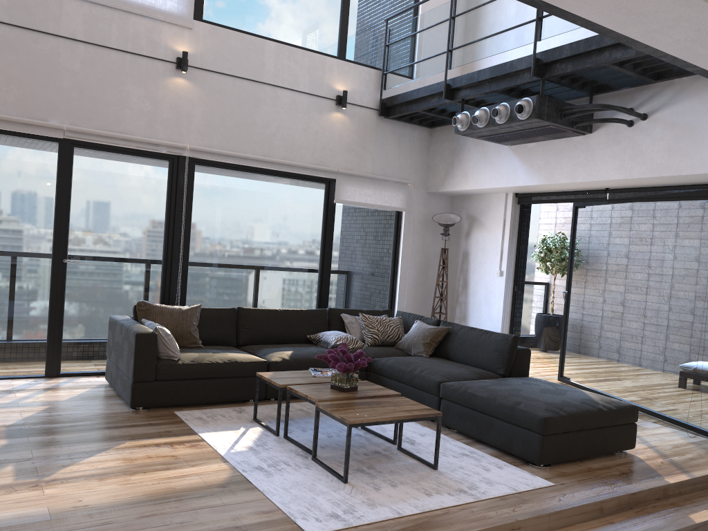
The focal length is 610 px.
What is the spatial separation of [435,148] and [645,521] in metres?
4.74

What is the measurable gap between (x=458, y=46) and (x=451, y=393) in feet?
10.6

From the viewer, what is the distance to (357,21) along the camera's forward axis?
6.66 meters

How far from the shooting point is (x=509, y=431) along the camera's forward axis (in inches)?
160

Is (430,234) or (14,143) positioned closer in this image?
(14,143)

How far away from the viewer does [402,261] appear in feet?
23.4

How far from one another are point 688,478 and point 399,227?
13.3ft

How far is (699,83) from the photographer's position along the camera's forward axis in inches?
180

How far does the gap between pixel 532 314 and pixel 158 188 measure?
21.5 feet

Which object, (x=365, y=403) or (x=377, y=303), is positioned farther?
(x=377, y=303)

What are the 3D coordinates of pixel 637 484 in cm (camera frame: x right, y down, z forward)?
(172, 127, 372)

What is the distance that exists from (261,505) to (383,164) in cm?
462

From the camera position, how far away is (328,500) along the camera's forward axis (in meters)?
3.11

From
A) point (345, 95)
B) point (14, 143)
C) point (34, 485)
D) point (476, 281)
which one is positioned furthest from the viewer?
point (476, 281)

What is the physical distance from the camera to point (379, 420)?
11.3ft

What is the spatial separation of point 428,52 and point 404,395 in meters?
3.43

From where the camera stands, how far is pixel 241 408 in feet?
15.5

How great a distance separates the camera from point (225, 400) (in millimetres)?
4793

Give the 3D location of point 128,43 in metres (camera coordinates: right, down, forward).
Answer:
(-1.98, -2.03, 5.37)

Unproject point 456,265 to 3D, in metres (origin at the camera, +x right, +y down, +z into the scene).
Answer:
(1.23, -0.11, 7.33)

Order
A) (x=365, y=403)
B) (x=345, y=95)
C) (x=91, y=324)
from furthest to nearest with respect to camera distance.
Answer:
1. (x=345, y=95)
2. (x=91, y=324)
3. (x=365, y=403)

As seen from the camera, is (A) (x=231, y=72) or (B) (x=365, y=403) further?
(A) (x=231, y=72)

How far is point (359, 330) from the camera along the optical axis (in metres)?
6.03
